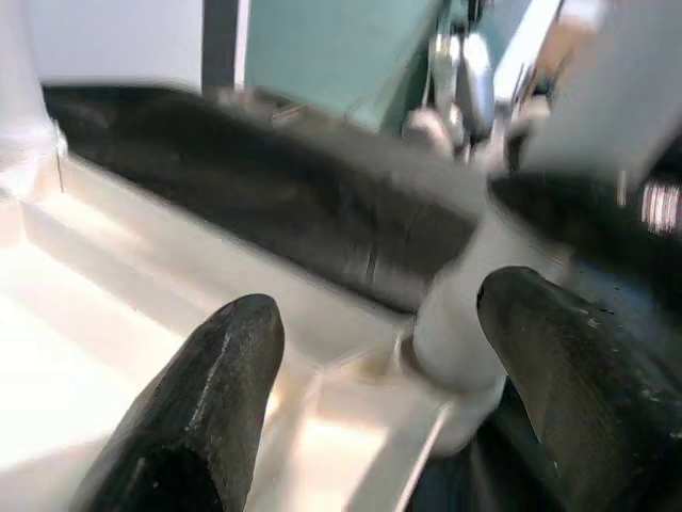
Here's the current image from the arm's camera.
The photo places the spot at (20, 409) at a depth of 15.9 cm.
Along the camera's viewing axis, the spot at (630, 351) is 6.3 cm out.
In the real scene, the spot at (157, 313) and the spot at (623, 173) are separated by 20.2 cm, point to point.
Between the spot at (167, 234) and the spot at (157, 313), the greater distance from the camera belongs to the spot at (167, 234).
Depth-wise, of the spot at (623, 173) and the spot at (52, 216), the nearer is the spot at (623, 173).
The spot at (244, 470) is at a depth of 6.9 cm.
The straight-line distance between the spot at (20, 409) and the spot at (167, 234) is 11.2 cm.
